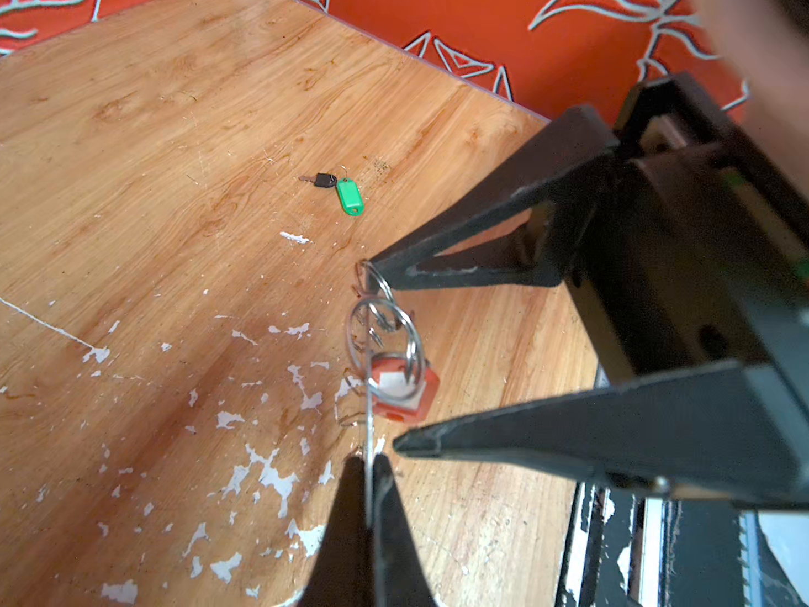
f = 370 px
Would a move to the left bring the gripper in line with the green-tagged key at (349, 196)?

Yes

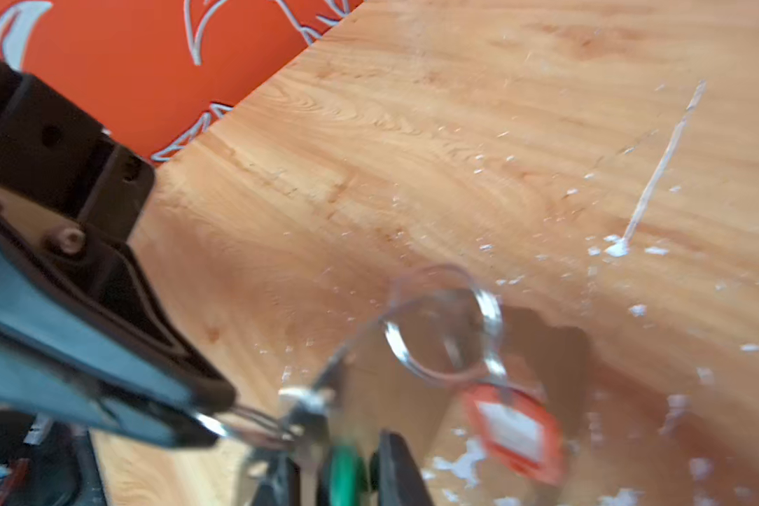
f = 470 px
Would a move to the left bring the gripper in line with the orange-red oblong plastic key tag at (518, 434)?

No

